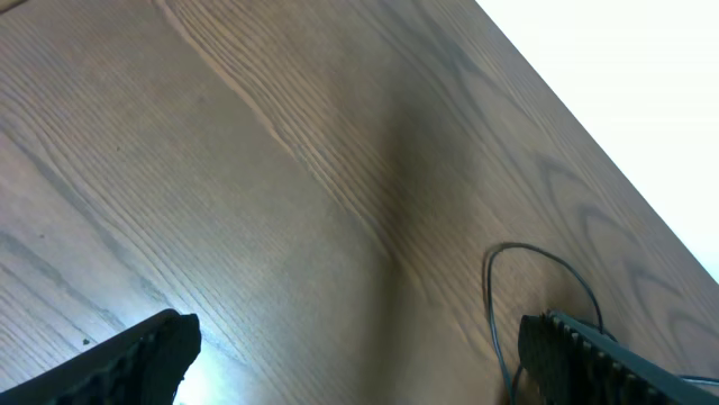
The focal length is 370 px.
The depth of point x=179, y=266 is 36.5 centimetres.
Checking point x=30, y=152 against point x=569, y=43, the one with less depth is point x=30, y=152.
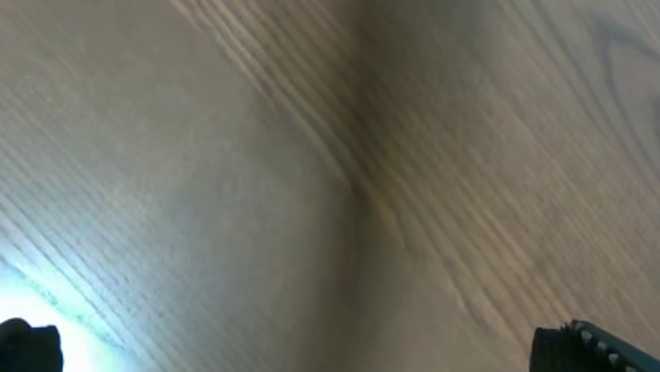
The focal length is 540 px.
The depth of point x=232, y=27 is 36.8 centimetres.
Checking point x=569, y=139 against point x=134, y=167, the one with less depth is point x=134, y=167.
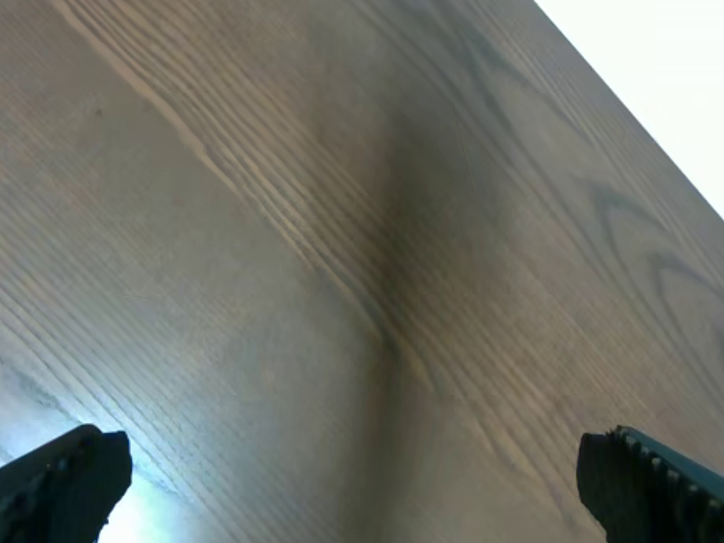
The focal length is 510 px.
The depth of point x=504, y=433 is 43.2 centimetres.
